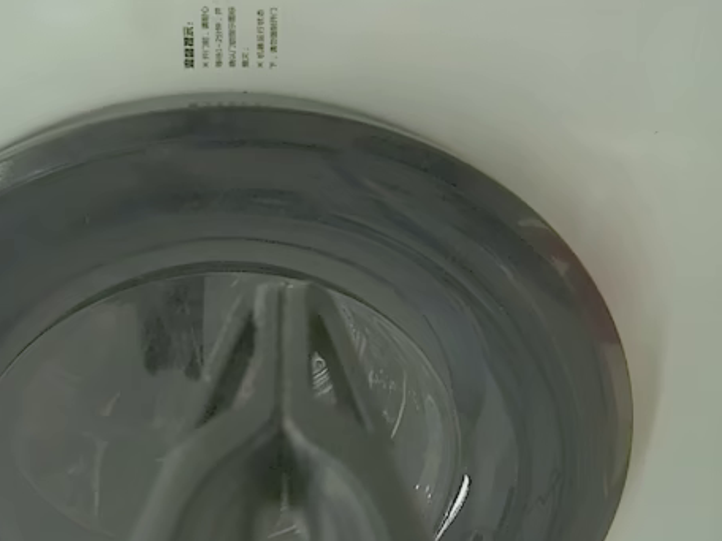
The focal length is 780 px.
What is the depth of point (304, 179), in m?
0.395
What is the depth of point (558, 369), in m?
0.448
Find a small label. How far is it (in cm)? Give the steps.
Pixel: (230, 34)
Edges: (179, 36), (281, 36)
Span in the image = 281 - 179 = 102 px
True span ~ 5.0 cm
Depth = focal length * true span / span in the image = 780 * 5.0 / 102 = 38.2 cm
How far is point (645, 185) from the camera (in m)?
0.444
